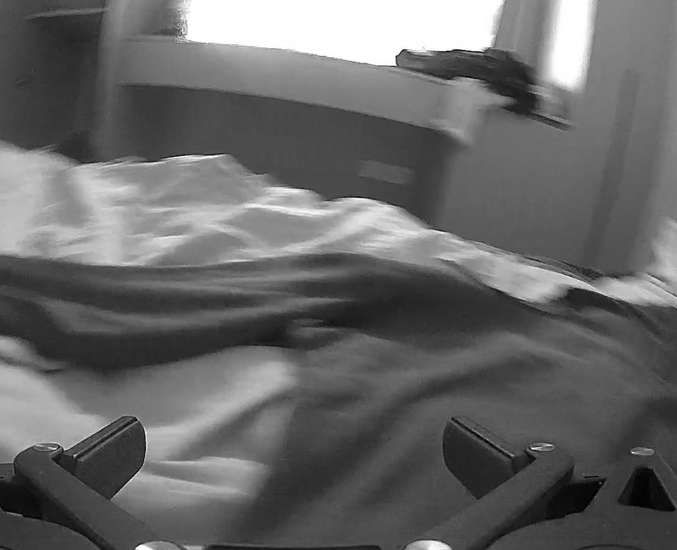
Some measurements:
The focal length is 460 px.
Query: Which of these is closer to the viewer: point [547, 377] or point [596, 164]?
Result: Point [547, 377]
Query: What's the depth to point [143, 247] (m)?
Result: 0.48 m
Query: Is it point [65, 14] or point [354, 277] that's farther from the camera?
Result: Point [65, 14]
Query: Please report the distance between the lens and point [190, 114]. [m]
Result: 2.18 m
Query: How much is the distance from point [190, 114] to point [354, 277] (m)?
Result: 2.10 m
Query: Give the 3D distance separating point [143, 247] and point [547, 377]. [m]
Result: 0.42 m
